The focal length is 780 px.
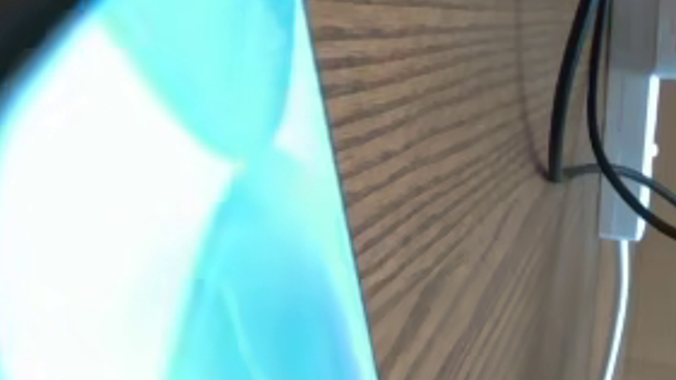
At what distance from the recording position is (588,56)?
1.141ft

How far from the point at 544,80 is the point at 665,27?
184 millimetres

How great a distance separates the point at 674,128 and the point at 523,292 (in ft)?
2.208

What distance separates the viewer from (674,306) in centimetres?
87.4

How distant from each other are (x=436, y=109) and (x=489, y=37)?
43 millimetres

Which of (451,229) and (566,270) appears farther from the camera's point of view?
(566,270)

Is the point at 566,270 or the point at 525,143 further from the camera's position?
the point at 566,270

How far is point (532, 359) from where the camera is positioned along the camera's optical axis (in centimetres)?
28.7

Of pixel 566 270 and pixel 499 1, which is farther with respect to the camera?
pixel 566 270

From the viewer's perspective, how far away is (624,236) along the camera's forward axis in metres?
0.457

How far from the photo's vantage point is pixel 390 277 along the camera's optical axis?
141 millimetres

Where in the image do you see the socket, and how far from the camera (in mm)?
(638,121), 433 mm

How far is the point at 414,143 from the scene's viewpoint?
14.8 cm

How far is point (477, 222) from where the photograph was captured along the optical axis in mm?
194

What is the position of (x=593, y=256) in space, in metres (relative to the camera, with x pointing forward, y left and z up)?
(0.435, -0.145, -0.038)

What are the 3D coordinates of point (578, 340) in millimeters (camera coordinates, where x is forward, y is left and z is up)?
(411, -130, -81)

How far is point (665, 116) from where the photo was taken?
0.850 metres
